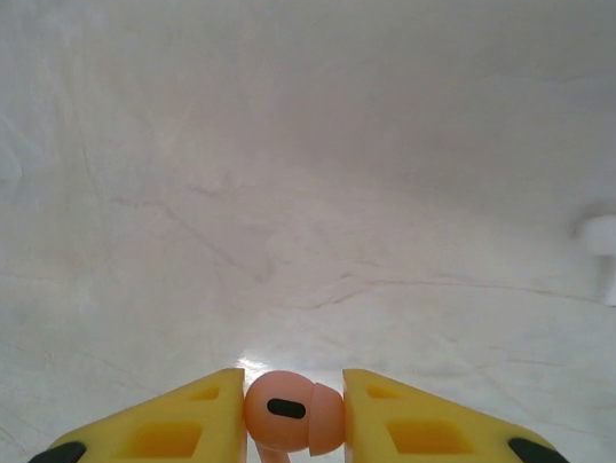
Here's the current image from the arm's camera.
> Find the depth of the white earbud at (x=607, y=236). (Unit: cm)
16.9
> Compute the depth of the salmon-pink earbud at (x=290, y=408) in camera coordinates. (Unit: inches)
3.4
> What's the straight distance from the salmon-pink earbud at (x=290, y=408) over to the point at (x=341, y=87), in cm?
13.8
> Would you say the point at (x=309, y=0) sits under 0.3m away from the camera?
Yes
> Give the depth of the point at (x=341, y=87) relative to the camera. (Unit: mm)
186
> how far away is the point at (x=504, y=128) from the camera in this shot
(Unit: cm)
17.4
